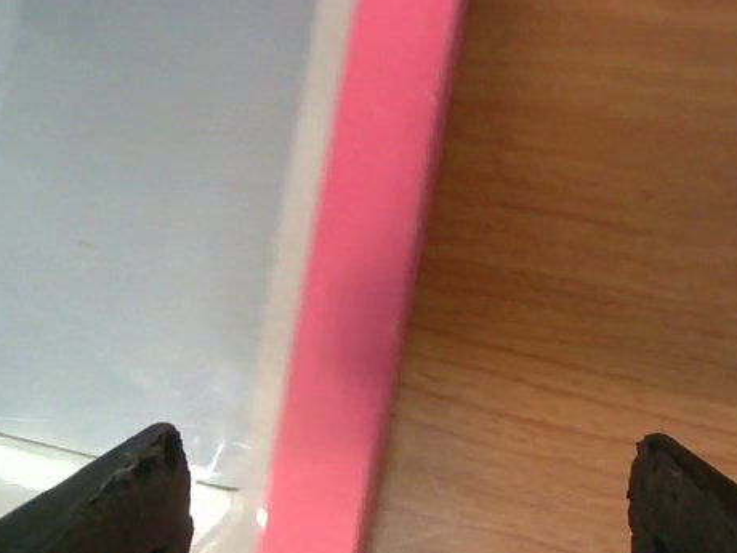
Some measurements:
viewer distance to the spot at (197, 236): 16.3 centimetres
the spot at (285, 149) distance from lens: 15.7 centimetres
the spot at (215, 215) distance from viewpoint: 16.2 centimetres
distance camera to the spot at (569, 540): 15.3 centimetres
the spot at (226, 428) depth (from camera): 16.6 centimetres
